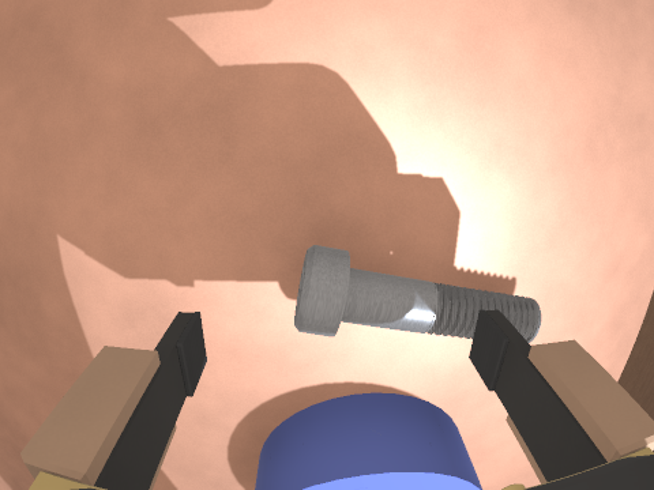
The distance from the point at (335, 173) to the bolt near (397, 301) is 50mm.
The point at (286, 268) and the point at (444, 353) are 81mm apart.
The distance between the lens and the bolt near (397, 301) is 125mm.
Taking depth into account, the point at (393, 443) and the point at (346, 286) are 72mm apart.
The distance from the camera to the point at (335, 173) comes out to 135mm.
